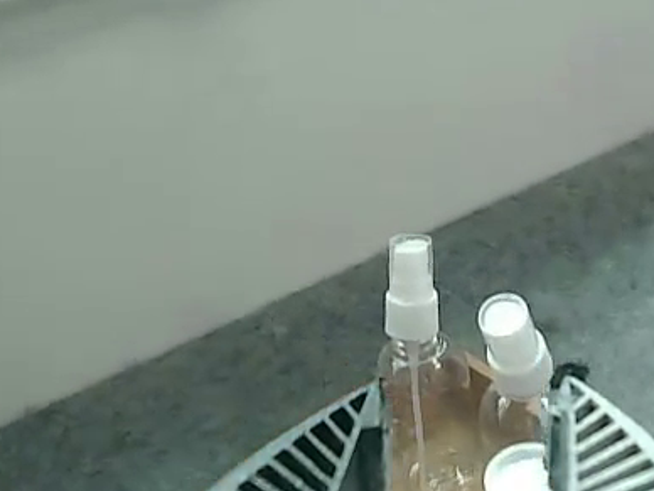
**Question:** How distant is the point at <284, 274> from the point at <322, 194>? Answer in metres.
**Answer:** 0.062

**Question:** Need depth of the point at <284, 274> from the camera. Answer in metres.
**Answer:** 0.534

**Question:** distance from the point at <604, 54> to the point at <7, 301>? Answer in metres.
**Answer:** 0.444

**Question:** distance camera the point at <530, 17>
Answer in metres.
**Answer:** 0.527

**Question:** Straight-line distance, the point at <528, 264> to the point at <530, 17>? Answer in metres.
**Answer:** 0.171

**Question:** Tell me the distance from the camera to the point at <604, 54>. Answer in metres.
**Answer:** 0.567

